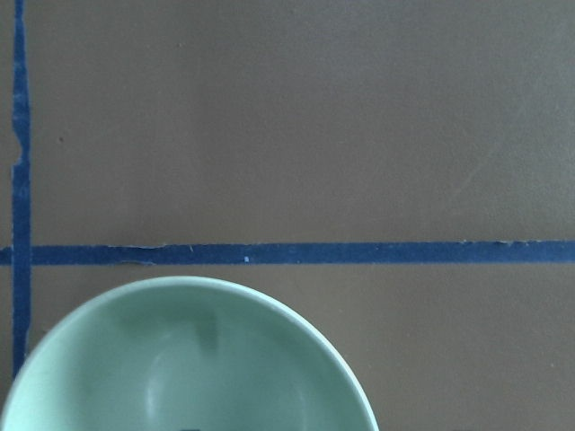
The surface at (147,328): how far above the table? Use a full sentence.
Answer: The surface at (147,328) is 0.019 m above the table.
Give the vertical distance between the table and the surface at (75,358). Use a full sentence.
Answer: The surface at (75,358) is 0.036 m above the table.
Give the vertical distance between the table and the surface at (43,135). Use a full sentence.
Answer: Relative to the table, the height of the surface at (43,135) is 0.000 m.
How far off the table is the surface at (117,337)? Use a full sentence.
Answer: Measured up from the table, the surface at (117,337) is at 0.025 m.
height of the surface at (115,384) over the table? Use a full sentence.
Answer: Measured up from the table, the surface at (115,384) is at 0.019 m.
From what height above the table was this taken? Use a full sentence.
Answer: The camera is 0.195 m above the table.
